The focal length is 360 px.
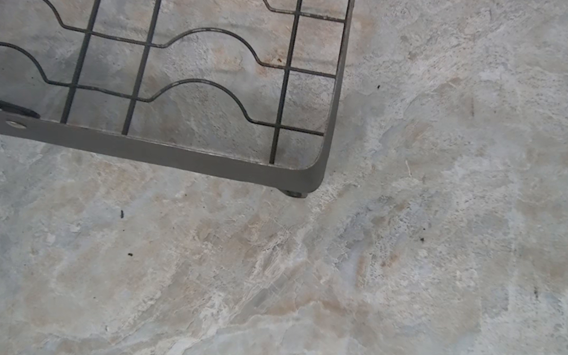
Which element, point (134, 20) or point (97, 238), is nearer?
point (97, 238)

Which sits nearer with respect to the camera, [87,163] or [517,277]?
[517,277]

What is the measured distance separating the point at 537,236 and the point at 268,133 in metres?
0.19

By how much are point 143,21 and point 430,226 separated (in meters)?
0.23

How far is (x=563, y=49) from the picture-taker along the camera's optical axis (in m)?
0.24

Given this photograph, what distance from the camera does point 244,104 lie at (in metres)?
0.25

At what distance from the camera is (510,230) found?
0.21 metres

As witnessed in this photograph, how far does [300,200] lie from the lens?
0.764 feet

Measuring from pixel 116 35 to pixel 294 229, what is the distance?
0.17 metres

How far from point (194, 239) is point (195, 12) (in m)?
0.14

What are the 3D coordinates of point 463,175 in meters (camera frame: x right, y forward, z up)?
(0.120, 0.225, 0.001)

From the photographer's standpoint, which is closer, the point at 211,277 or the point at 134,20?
the point at 211,277

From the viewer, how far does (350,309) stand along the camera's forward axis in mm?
215

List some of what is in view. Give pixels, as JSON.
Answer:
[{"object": "black wire dish rack", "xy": [175, 154]}]

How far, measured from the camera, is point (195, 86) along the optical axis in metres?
0.25

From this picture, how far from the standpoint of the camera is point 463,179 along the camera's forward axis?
0.737ft

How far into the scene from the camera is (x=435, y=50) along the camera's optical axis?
0.24 m

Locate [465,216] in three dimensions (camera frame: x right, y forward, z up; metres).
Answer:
(0.119, 0.219, -0.024)
